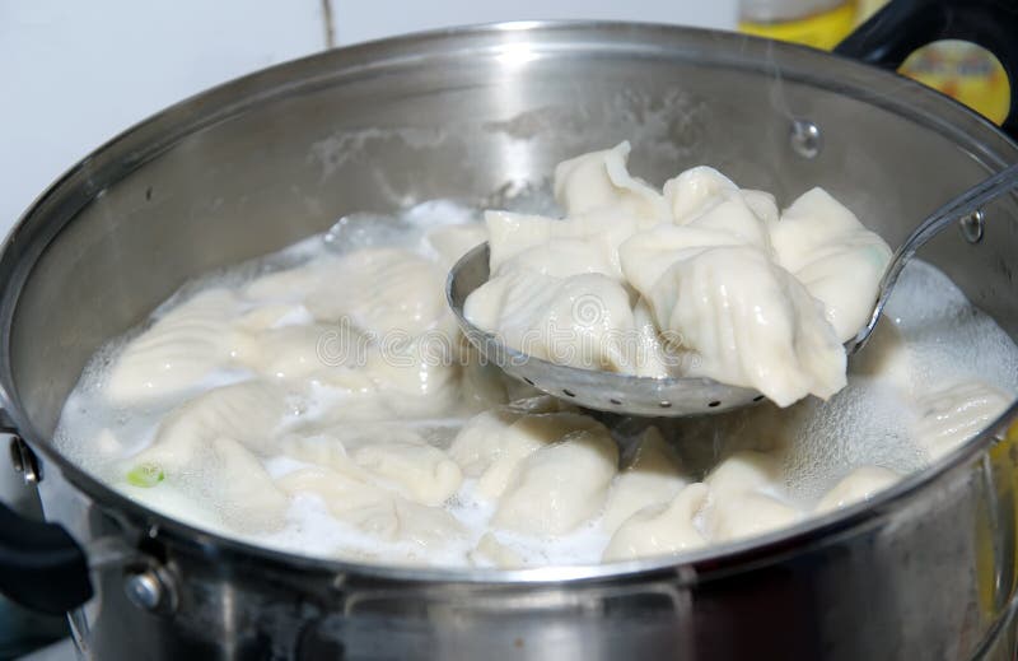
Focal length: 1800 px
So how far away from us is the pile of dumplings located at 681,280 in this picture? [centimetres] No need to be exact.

52

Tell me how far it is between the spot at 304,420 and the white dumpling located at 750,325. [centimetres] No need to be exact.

17

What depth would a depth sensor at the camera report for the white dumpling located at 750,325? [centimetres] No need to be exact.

50

